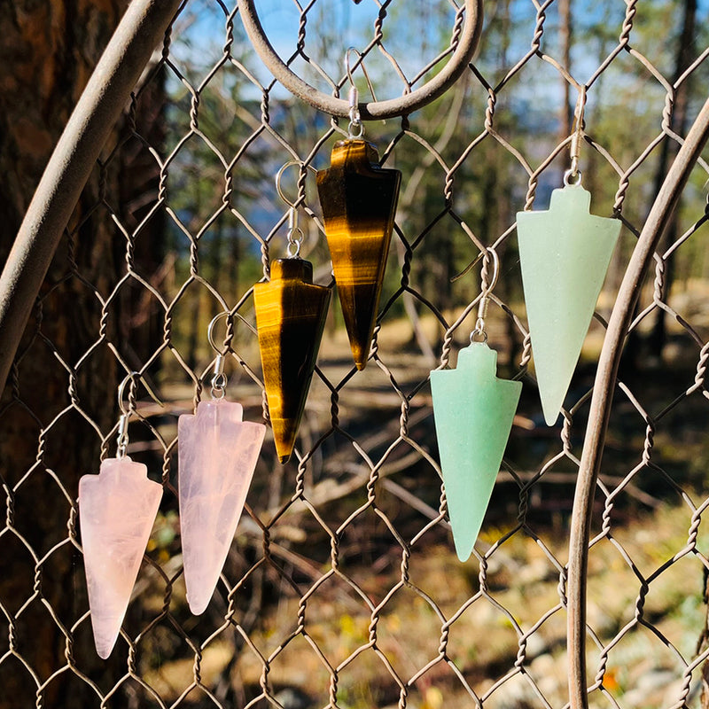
Question: Tell me how far into the scene the green arrowhead pendant at column 563, row 284 sits, measured from the camera. Use mm. Roughly is fine.
Answer: 173 mm

Question: Need depth of the silver earring hook at column 576, row 141 from the camera. Use mm. Roughly is fine.
Answer: 170 mm

Question: In this picture, how far from the camera is the rose quartz stone at column 213, row 489? Use mm. Roughly is fine.
Answer: 194 mm

Question: What is the distance between the camera and the brown tiger eye arrowhead pendant at column 358, row 233? Use mm. Roughly is fine.
Answer: 178 mm

Question: Quick one: depth of the surface at column 11, row 454? Use mm. Roughly is fine.
Answer: 244 mm

Question: How far does the green arrowhead pendant at column 563, row 284 sit from the silver earring hook at column 576, row 141? Use mm. Roughly is fine.
Answer: 23 mm

Question: how far away is the surface at column 525, row 220 from the camera in this shot
Use mm. Roughly is fine.
Answer: 174 mm

Question: Tell me the distance from the viewpoint to the surface at column 144, row 489. Use mm. Roughly is fine.
Answer: 203 mm

